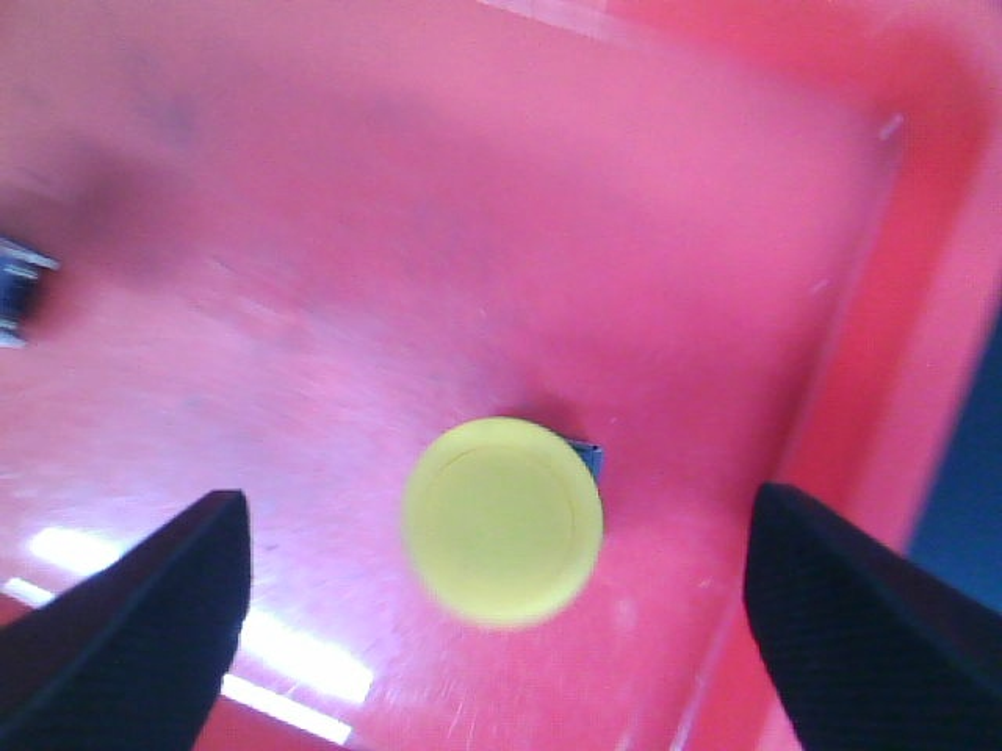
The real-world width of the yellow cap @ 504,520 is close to 4 cm.
